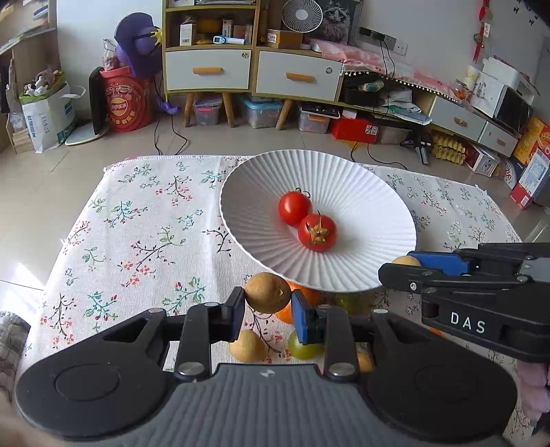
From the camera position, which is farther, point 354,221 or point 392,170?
point 392,170

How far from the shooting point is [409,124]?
1.111 metres

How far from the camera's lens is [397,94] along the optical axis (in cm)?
101.2

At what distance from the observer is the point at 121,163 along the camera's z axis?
1.122 feet

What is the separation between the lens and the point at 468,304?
0.263 ft

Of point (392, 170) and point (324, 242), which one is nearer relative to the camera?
point (324, 242)

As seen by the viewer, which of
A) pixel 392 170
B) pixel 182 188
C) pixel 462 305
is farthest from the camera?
pixel 392 170

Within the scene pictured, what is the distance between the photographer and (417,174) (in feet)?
1.320

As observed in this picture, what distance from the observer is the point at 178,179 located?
0.325 m

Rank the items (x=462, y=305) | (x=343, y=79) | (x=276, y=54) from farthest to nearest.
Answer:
1. (x=343, y=79)
2. (x=276, y=54)
3. (x=462, y=305)

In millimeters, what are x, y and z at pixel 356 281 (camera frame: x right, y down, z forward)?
(74, 38, 201)

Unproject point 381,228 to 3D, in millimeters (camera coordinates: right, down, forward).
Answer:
(126, -8, 264)

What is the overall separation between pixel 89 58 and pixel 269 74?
40.86 inches

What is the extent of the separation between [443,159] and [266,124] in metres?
1.095

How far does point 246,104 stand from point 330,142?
43.2cm

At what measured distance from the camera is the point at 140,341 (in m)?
0.069

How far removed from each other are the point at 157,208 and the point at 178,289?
116mm

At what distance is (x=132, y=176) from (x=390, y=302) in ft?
1.187

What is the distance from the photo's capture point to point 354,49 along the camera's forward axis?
89.7 cm

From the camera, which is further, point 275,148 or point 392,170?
point 275,148

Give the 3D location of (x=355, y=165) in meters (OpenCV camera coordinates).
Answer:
(0.117, -0.092, 0.316)

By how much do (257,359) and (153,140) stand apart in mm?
1095

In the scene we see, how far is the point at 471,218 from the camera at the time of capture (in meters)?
0.348
